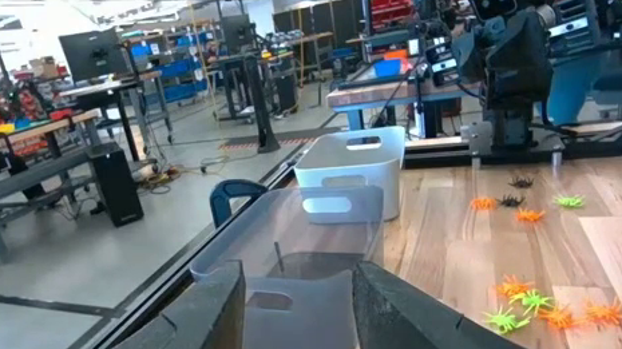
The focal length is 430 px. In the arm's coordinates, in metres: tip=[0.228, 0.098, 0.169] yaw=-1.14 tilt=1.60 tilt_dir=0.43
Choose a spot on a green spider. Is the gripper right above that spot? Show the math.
Green spider: pixel (533, 300)
Spot straight below the gripper: below the image
Offset right in the image ≈ 0.183 m
Offset up in the image ≈ 0.226 m
Image right, in the arm's axes = (cos(yaw), sin(yaw)) = (cos(-1.14), sin(-1.14)) = (0.418, -0.909)
Image up, in the arm's axes = (-sin(yaw), cos(yaw)) = (0.909, 0.418)
Move = offset right · image right + offset up · image up = 0.183 · (0.418, -0.909) + 0.226 · (0.909, 0.418) = (0.282, -0.072) m
Target = tip + move = (0.228, 0.098) + (0.282, -0.072) = (0.510, 0.026) m
Distance to move = √(0.282² + (-0.072)²) = 0.291 m
Lined up (within 0.02 m)? 0.291 ≥ 0.02, so no
